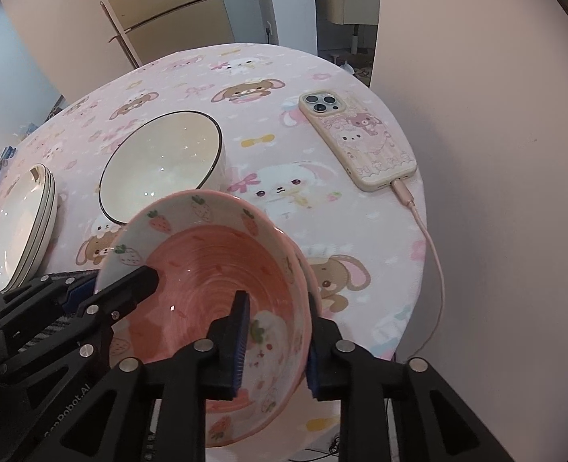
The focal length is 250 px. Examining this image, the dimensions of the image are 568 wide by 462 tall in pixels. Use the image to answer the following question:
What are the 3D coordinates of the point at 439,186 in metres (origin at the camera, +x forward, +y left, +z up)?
(0.367, -0.275, 0.079)

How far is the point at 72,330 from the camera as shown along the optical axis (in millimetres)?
72

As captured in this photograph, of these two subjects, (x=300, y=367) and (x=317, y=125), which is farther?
(x=317, y=125)

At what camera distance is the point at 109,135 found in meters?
0.297

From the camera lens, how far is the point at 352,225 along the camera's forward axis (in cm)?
20.3

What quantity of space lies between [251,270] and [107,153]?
308 millimetres

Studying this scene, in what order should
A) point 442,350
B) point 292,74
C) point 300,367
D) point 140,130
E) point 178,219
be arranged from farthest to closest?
point 442,350 > point 292,74 > point 140,130 > point 178,219 > point 300,367

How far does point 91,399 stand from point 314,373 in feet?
0.235

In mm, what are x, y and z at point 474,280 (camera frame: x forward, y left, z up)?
(316, -320, -80)

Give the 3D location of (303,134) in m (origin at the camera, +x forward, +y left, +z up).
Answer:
(0.250, -0.022, 0.103)

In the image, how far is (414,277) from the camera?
0.591ft

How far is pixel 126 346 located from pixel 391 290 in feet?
0.630

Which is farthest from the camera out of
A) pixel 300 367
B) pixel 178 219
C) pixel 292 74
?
pixel 292 74

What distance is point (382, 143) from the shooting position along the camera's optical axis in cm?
22.5

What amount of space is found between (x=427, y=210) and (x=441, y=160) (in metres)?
0.117

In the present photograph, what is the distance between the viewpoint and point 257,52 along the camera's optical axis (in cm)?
35.1

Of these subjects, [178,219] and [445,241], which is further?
[445,241]

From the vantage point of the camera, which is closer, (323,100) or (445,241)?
(323,100)

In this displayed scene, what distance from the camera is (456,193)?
0.326 metres

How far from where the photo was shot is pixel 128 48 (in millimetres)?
995

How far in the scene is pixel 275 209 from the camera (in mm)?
215

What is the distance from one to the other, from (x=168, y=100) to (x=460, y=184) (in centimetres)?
47.2

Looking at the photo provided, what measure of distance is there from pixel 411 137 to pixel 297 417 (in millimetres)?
472
